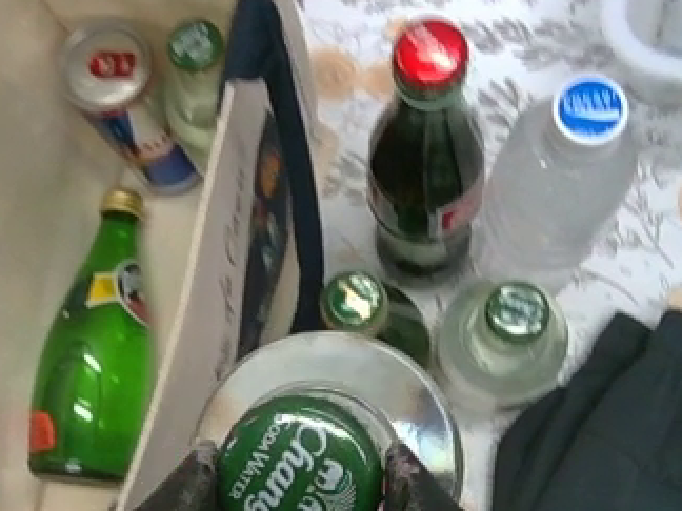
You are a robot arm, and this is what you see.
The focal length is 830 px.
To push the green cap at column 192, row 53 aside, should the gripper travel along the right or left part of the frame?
left

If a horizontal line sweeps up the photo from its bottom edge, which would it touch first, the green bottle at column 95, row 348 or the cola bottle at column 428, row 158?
the green bottle

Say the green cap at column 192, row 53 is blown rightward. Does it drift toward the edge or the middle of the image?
the middle

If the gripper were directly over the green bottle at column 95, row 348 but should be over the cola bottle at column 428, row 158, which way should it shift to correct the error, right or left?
right

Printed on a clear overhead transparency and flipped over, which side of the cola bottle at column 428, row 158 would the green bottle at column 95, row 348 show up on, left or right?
right

